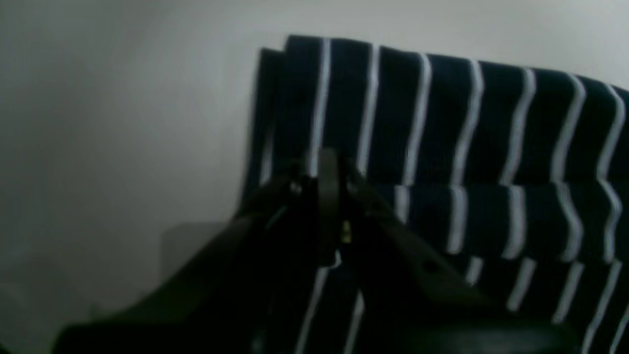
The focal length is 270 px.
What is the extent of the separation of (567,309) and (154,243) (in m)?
0.26

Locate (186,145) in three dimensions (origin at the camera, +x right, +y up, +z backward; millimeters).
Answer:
(-81, 21, -162)

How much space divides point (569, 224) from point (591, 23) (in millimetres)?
121

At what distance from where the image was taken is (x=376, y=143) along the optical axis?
0.531 ft

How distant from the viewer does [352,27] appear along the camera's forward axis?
0.17 meters

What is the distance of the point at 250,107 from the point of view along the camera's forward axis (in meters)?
0.16

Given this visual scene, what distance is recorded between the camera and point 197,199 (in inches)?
6.34

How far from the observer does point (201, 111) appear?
0.534ft

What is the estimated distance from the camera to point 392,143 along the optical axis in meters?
0.16

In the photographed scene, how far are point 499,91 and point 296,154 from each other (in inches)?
5.00

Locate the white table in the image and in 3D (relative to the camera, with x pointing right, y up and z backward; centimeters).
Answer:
(122,123), at (-12.0, 3.4, -16.2)

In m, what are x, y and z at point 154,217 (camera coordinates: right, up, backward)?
(-0.100, -0.023, -0.161)

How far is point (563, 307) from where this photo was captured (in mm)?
162

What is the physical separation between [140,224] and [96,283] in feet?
0.14

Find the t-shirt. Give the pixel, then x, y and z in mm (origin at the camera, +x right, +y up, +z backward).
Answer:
(442, 147), at (75, 20, -163)

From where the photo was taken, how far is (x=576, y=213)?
0.16m
